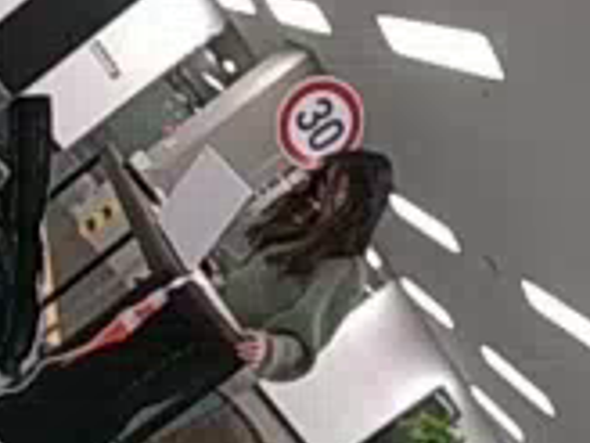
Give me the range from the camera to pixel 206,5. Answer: Around 283.1 inches
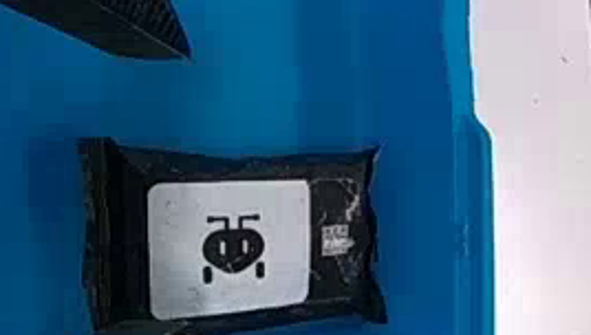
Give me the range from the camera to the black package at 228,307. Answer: Around 8.0 inches
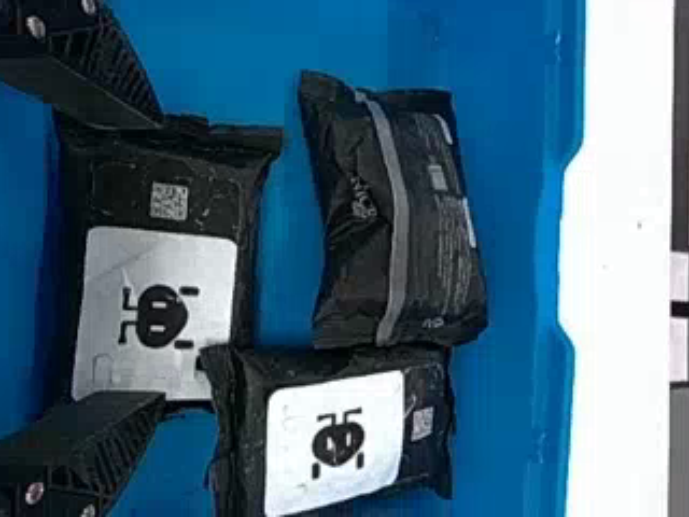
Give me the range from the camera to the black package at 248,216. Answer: Around 7.8 inches
